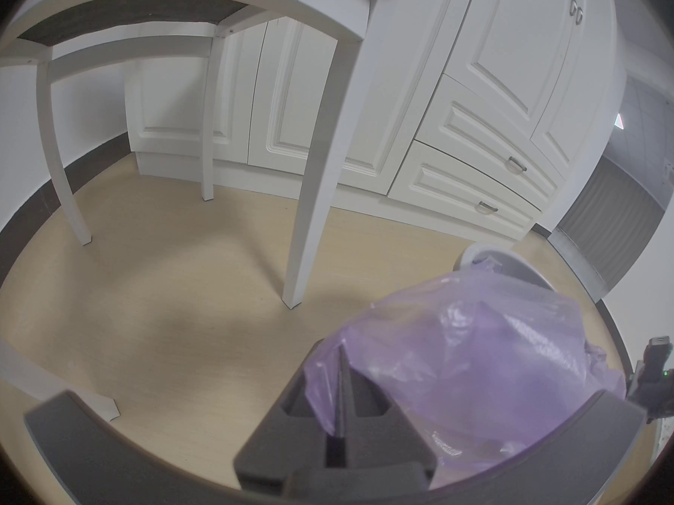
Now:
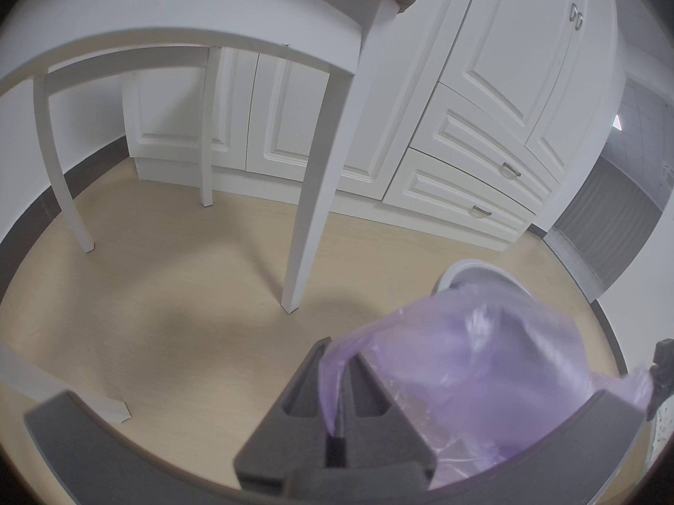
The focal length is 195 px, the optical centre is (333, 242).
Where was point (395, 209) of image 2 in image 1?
[400, 204]
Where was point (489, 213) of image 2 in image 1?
[496, 209]
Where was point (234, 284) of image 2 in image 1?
[234, 278]
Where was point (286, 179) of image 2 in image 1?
[288, 172]
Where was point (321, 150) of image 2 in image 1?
[327, 122]
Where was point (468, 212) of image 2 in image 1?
[475, 208]
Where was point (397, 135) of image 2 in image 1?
[402, 127]
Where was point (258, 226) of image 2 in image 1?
[259, 219]
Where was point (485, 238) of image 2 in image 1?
[491, 235]
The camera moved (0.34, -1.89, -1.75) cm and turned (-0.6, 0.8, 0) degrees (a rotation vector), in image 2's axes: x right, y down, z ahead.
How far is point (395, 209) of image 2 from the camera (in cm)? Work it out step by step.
Match in image 1: (400, 204)
Lens distortion: small
Corrected for the turn = (400, 204) rotated by (0.6, -0.8, 0) degrees = (397, 202)
Parallax in y = 202 - 209 = -7 px, too small to triangulate
Estimated depth: about 61.4 cm
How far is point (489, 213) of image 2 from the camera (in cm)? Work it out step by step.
Match in image 1: (496, 209)
Lens distortion: too large to triangulate
Estimated depth: about 61.6 cm
